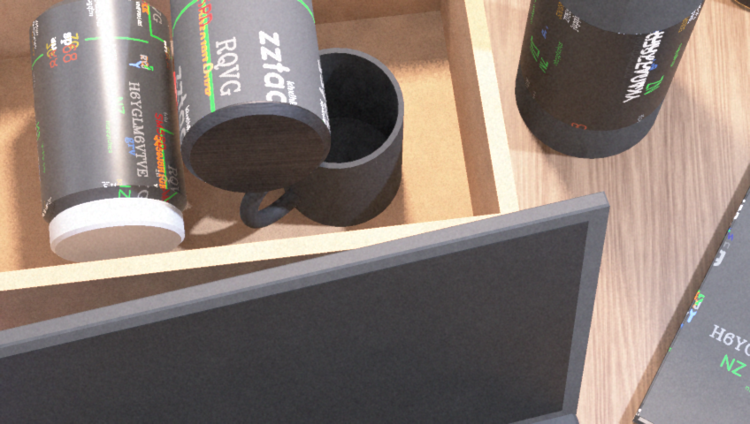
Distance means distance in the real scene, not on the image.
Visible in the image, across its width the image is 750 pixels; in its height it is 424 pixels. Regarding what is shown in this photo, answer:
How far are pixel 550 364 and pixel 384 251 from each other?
163 mm

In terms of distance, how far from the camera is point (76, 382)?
641mm

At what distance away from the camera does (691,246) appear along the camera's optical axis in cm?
85.1

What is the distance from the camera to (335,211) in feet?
2.725

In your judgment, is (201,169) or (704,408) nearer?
(201,169)

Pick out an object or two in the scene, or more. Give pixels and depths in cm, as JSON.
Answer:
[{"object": "mug", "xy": [354, 137], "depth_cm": 86.9}, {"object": "can", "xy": [248, 92], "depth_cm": 69.8}]

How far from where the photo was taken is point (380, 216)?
0.855m

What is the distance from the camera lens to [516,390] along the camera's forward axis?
759mm

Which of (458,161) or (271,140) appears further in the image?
(458,161)

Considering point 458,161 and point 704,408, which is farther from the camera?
point 458,161

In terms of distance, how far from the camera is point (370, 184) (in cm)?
80.4

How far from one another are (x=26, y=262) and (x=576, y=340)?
32.4 cm

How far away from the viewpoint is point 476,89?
770 mm

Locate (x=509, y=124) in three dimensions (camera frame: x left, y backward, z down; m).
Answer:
(-0.081, -0.880, -0.052)

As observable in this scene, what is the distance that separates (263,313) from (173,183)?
16.8 centimetres

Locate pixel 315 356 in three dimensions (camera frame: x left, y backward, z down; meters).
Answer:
(0.027, -0.674, 0.066)

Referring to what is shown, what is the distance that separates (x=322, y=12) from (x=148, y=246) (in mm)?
192

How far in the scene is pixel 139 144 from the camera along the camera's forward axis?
0.766 meters
